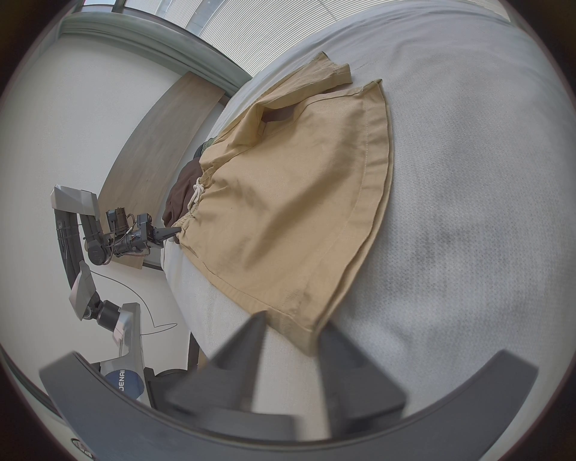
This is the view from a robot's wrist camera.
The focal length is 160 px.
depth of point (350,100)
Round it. About 0.13 meters.
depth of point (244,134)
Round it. About 0.24 meters.
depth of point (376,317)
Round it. About 0.07 meters.
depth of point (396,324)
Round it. About 0.07 meters.
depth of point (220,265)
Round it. About 0.20 meters.
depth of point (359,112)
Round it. About 0.12 meters.
